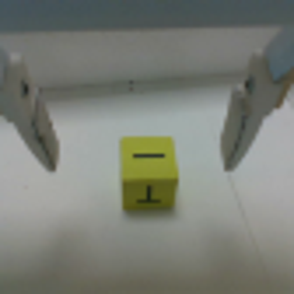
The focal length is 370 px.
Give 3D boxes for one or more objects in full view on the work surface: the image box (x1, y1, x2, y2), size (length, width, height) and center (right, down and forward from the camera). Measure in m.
1. yellow cube: [119, 136, 178, 210]; [0.034, 0.034, 0.036]; [0.000, 0.018, 0.240] m

